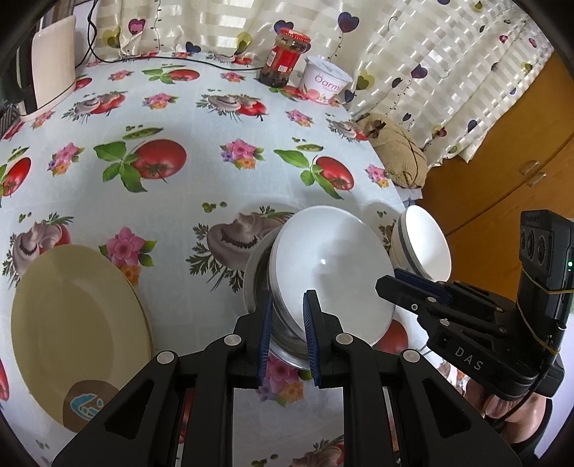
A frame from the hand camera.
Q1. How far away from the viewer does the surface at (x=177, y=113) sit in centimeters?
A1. 25

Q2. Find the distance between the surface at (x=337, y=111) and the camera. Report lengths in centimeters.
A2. 44

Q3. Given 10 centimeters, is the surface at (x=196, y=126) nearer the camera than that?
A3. nope

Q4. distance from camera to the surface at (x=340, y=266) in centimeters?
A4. 18

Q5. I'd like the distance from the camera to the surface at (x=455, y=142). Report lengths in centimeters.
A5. 61

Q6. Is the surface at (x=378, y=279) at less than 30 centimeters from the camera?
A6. yep

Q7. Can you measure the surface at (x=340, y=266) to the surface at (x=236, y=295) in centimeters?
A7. 9

